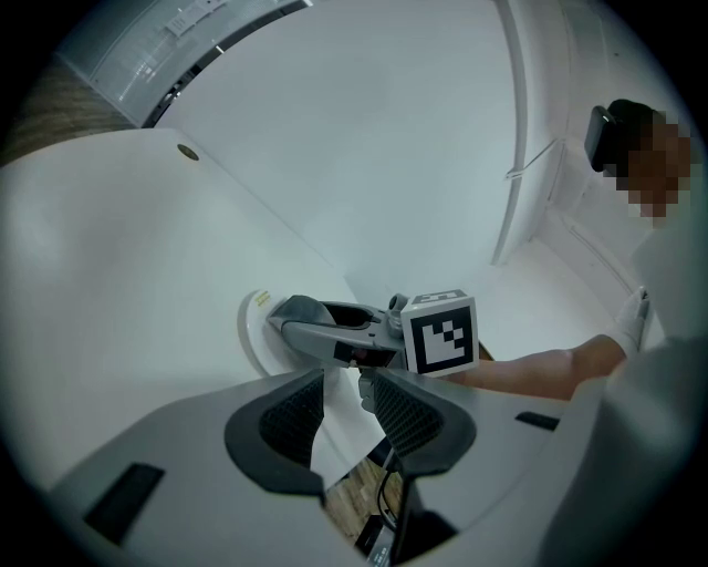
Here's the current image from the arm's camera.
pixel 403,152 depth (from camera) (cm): 47.8
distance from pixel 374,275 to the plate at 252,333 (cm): 76.3
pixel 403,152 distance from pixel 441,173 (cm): 23.2
